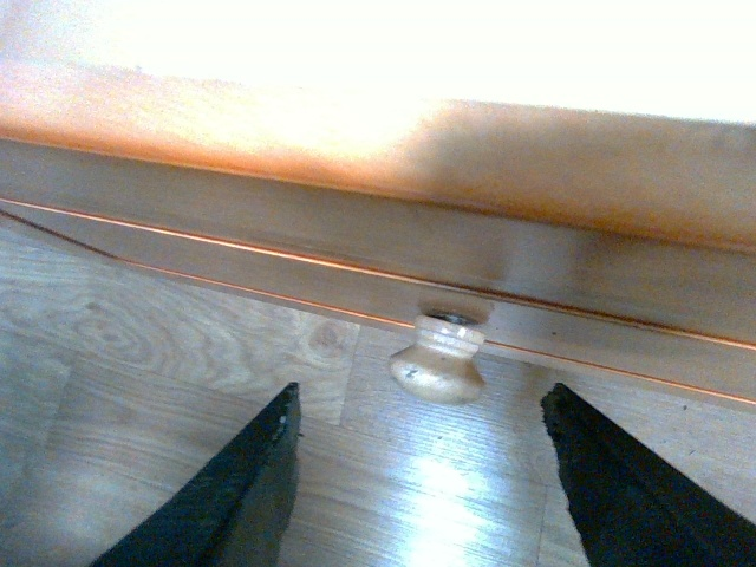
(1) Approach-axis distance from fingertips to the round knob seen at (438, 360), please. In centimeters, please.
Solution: Approx. 1.5 centimeters.
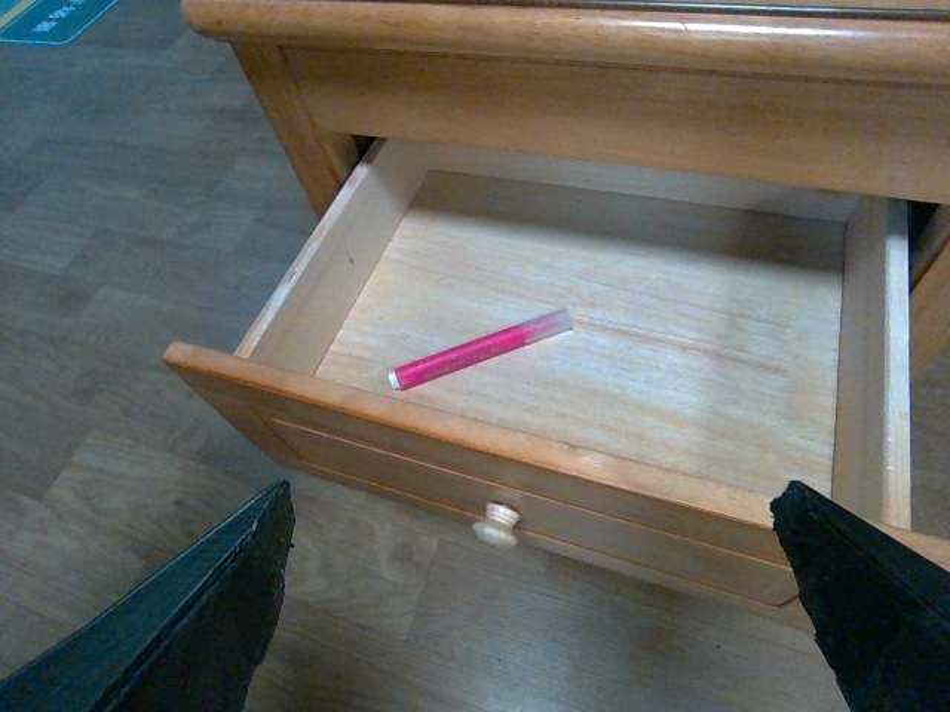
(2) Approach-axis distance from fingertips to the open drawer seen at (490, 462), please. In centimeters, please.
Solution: Approx. 13.3 centimeters.
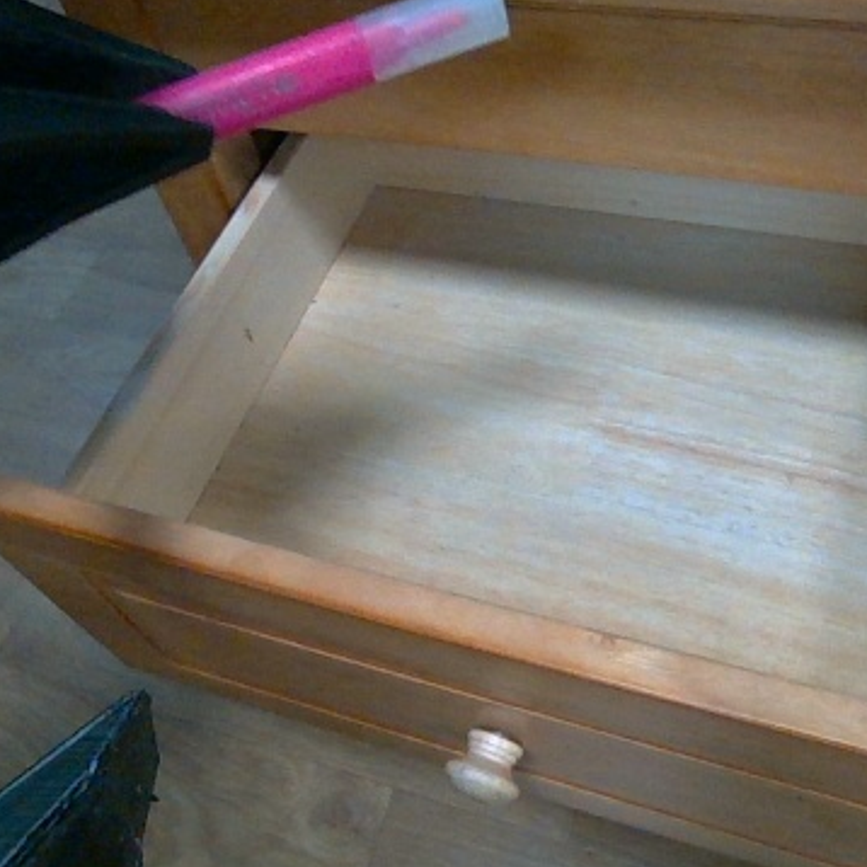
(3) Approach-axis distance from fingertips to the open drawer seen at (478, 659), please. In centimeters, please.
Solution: Approx. 13.1 centimeters.
